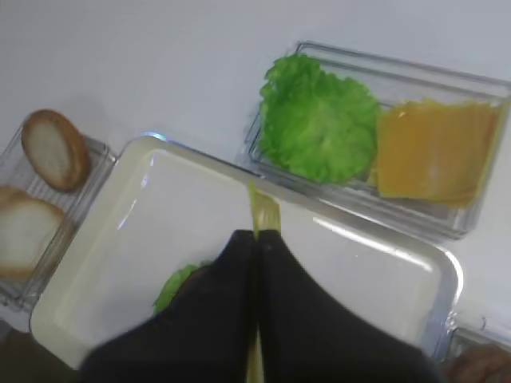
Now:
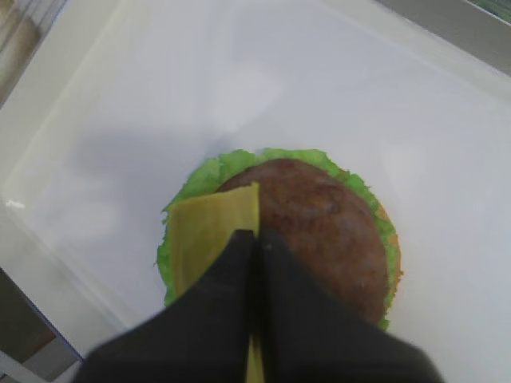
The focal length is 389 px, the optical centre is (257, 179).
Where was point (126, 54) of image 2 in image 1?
[124, 227]
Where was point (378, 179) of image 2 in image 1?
hidden
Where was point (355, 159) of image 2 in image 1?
hidden
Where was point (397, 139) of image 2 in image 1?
hidden
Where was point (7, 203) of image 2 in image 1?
[58, 328]
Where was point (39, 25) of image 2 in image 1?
[77, 222]
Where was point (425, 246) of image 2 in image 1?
hidden
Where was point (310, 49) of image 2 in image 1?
[218, 210]
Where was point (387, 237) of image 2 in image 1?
hidden
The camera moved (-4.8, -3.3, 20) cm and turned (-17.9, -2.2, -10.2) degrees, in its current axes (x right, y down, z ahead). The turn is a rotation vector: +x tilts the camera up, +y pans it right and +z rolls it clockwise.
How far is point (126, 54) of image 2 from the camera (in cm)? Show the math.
In image 1: (124, 227)
Lens distortion: small
Corrected for the turn = (124, 227) rotated by (17.9, 2.2, 10.2) degrees = (143, 82)
Parallax in y = 82 − 54 = 28 px
Pixels from centre = 82 − 179 = -97 px
Depth = (focal length × move down − pixels from centre × move ahead) ÷ parallax = (389 × (-3.3) − (-97) × 20) ÷ 28 = (-1283.7 − (-1940)) ÷ 28 = 656.3 ÷ 28 = 23.4 cm
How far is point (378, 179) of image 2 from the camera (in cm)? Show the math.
In image 1: hidden, so can't triangulate
Depth by eye ≈ 19.7 cm
